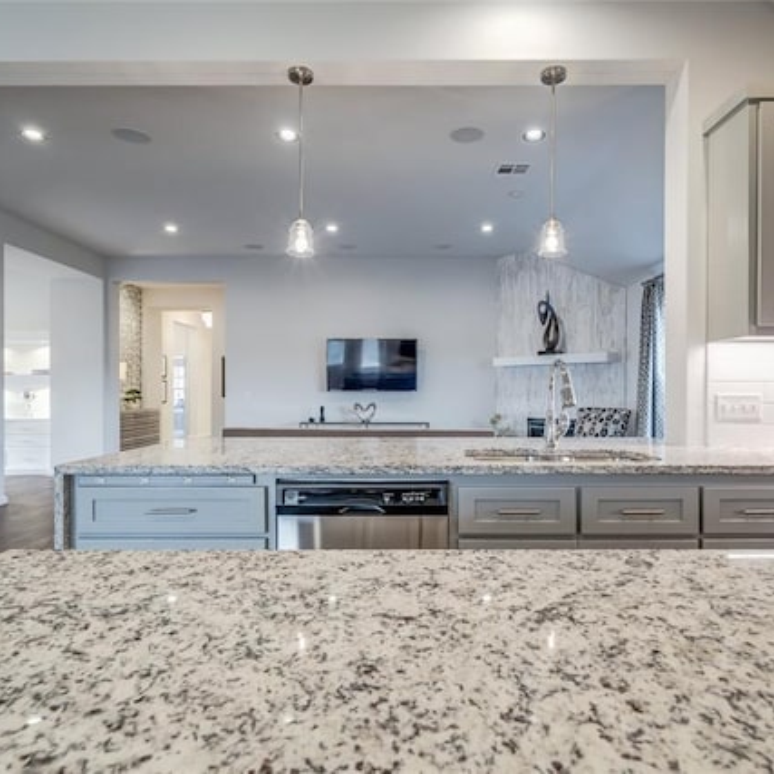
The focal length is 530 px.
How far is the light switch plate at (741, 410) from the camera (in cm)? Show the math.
Endpoints: (714, 408), (762, 408)
Actual span: about 20.8 cm
Apparent span = 762 - 714 = 48 px
Depth = focal length * actual span / apparent span = 530 * 20.8 / 48 = 229.7 cm
